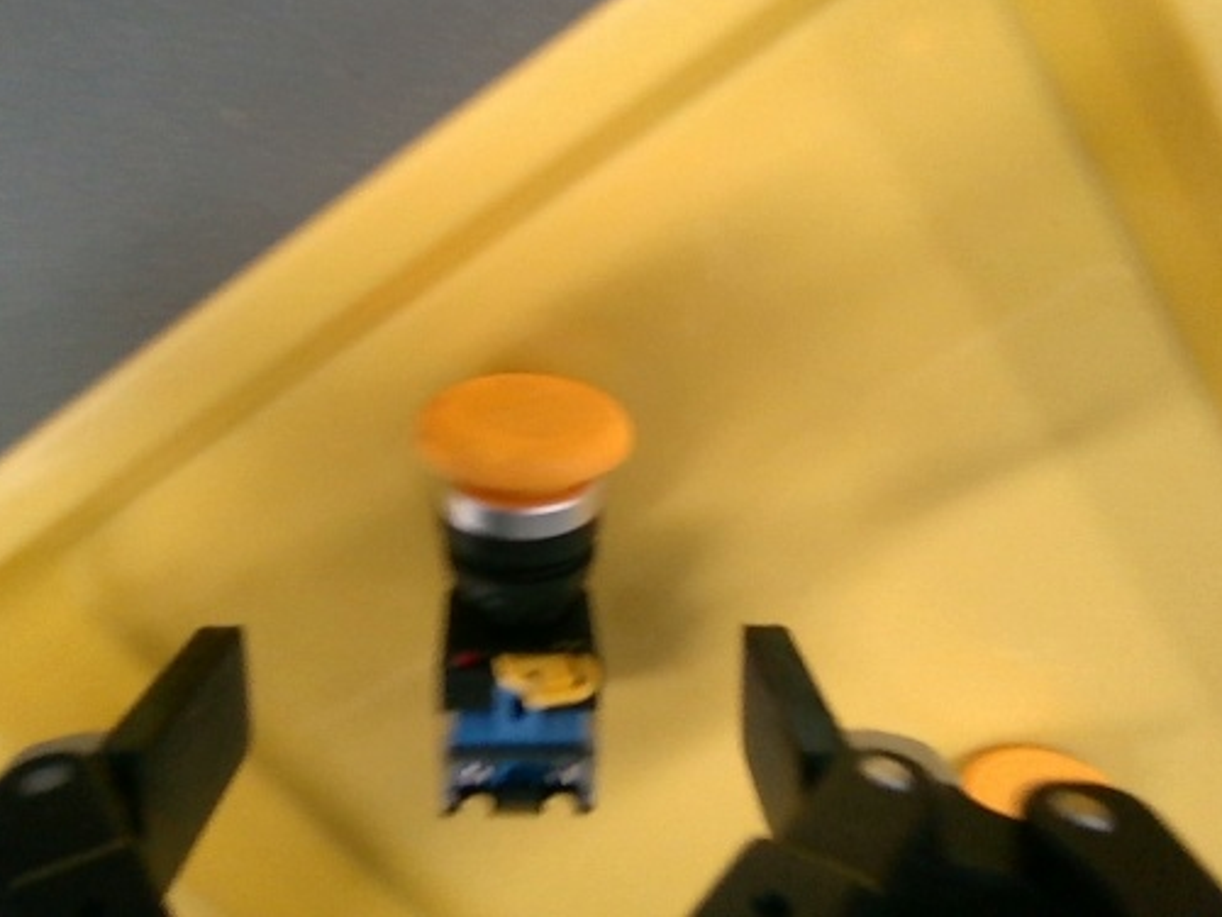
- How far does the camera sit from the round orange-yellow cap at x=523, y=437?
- Depth: 16.0 centimetres.
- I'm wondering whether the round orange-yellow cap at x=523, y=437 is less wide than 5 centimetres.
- Yes
